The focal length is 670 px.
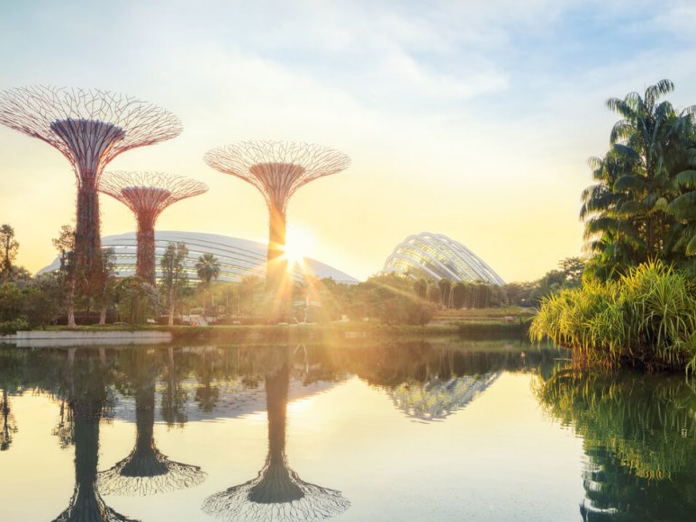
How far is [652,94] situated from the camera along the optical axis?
27.2m

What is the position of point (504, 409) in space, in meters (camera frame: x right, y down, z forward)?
(3.35, 3.18, 14.44)

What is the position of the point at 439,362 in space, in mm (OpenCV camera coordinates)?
(3706, 4109, 27170)

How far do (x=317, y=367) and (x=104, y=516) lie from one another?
1685 centimetres

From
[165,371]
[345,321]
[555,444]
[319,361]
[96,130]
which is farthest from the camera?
[345,321]

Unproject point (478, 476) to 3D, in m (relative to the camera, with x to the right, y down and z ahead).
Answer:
(1.66, 2.75, 8.55)

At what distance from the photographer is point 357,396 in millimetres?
16090

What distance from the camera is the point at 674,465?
9247mm

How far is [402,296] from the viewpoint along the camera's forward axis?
55.3 m

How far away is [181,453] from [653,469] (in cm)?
653

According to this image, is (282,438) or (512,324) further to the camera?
(512,324)

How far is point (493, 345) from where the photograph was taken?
1624 inches

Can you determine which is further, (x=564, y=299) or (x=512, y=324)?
(x=512, y=324)

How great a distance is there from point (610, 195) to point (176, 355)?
19619 mm

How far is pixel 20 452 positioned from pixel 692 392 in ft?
49.1

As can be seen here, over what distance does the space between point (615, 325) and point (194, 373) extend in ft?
43.9

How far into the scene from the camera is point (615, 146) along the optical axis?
26.4 meters

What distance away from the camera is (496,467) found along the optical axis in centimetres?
906

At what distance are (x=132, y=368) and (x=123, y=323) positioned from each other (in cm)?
2611

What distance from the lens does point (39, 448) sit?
9879 mm

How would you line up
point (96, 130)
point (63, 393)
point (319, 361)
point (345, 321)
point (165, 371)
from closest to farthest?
1. point (63, 393)
2. point (165, 371)
3. point (319, 361)
4. point (96, 130)
5. point (345, 321)

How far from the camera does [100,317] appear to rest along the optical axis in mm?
50110

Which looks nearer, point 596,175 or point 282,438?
point 282,438
